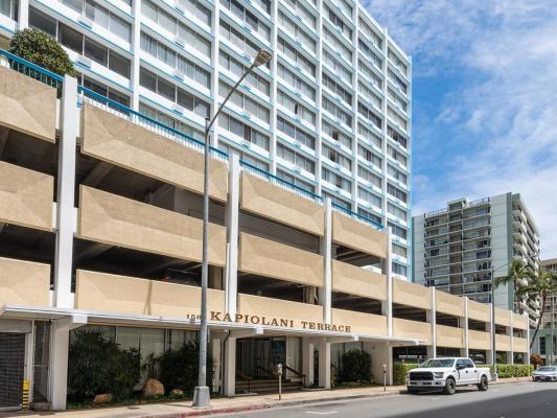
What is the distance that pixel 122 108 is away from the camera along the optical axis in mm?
25030

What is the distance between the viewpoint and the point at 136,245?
23.7 metres

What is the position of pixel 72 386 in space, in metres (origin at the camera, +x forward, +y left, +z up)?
(21.94, 7.02, -6.04)

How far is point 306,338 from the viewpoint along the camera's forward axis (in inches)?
1401

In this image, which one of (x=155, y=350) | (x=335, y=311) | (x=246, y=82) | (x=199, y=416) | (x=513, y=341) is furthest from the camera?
(x=513, y=341)

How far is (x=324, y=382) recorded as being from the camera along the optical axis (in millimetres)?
34608

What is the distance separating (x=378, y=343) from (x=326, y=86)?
128ft

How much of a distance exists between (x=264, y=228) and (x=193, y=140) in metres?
7.88

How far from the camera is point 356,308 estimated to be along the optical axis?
158 feet

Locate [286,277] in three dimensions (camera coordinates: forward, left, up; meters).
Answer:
(31.40, -0.41, -3.35)

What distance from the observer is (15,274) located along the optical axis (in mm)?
19685

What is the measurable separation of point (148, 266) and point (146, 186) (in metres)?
4.23

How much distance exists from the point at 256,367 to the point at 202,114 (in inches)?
894

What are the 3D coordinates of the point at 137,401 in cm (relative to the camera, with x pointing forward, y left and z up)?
(2318, 508, -695)

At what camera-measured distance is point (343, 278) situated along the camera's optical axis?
3682cm

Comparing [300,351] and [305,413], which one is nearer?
[305,413]

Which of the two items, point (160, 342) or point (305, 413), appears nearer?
point (305, 413)

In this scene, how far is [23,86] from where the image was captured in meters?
20.5

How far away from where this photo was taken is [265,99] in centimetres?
5979

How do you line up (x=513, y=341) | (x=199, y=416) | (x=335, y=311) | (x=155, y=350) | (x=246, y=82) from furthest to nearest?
(x=513, y=341)
(x=246, y=82)
(x=335, y=311)
(x=155, y=350)
(x=199, y=416)

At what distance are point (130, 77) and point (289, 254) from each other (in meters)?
19.4

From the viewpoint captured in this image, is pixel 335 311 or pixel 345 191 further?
pixel 345 191

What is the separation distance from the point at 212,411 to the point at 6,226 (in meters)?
10.0
